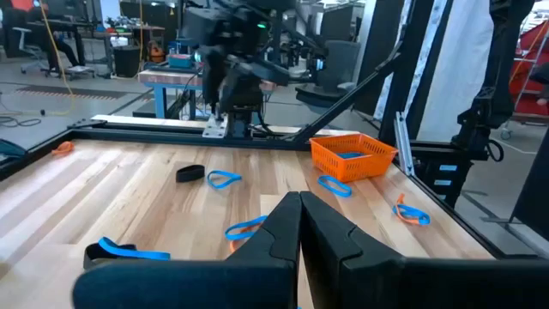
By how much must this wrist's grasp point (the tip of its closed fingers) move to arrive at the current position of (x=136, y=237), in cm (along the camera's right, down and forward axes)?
(-18.6, 8.2, 23.8)

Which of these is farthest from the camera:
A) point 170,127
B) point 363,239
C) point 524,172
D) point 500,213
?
point 524,172

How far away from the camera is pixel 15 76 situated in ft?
13.874

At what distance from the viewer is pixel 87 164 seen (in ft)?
1.671

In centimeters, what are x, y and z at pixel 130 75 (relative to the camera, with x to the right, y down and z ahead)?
(-274.3, -153.9, 520.0)

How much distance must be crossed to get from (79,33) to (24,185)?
5.413 metres

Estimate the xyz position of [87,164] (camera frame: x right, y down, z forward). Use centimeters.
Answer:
(-35.0, 1.4, 50.9)

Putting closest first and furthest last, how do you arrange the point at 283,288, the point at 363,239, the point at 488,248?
the point at 283,288, the point at 363,239, the point at 488,248

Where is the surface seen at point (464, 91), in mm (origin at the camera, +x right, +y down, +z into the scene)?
(1706, -592, 2494)

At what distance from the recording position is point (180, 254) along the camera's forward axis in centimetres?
32.8

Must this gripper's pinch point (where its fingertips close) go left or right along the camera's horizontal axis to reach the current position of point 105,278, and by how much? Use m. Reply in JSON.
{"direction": "left", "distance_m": 0.032}

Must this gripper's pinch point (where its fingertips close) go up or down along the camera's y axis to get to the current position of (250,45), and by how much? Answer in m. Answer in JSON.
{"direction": "up", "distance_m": 0.169}

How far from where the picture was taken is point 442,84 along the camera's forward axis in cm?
271.5

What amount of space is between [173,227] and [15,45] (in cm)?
514.5

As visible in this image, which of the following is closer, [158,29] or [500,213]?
[500,213]

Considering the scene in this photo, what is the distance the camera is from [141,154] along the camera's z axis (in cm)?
56.4

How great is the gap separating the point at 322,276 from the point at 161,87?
1.717 meters

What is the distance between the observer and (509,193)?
238.8 centimetres

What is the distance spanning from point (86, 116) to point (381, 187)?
3.652 m

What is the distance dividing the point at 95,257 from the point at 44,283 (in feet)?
0.160

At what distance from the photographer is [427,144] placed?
0.723m

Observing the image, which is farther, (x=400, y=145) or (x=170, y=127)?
(x=170, y=127)

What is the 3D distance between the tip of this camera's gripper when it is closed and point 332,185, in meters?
0.417

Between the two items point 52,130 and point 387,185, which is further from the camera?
point 52,130

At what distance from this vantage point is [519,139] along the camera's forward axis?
3837 mm

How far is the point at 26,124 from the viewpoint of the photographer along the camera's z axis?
290.4 centimetres

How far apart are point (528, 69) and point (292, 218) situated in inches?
195.89
